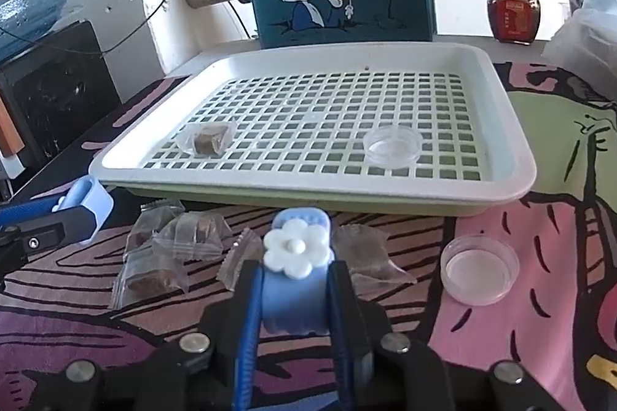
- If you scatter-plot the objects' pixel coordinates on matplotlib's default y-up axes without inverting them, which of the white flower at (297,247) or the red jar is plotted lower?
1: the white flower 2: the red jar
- 2: the red jar
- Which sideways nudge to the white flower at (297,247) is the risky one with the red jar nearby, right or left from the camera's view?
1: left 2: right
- 2: right
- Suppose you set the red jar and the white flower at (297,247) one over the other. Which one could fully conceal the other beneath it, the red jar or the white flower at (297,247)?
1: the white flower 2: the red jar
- 2: the red jar
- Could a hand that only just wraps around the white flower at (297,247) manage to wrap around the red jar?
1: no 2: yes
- 1: no
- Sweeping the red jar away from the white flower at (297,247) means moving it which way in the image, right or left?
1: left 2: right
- 2: right
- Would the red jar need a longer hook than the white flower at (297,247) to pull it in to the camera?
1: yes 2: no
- 1: yes
